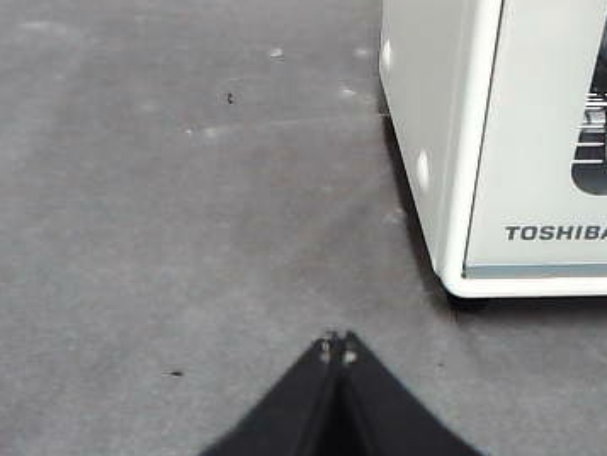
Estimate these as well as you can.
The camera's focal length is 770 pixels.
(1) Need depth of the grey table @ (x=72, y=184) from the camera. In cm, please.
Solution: about 40.3 centimetres
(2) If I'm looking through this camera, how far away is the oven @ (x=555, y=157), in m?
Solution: about 0.259 metres
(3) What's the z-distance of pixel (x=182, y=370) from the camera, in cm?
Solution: about 29.3 centimetres
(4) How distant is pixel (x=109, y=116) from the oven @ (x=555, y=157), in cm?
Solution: about 29.5 centimetres
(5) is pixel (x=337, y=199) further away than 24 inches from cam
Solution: no
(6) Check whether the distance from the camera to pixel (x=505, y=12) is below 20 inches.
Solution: yes
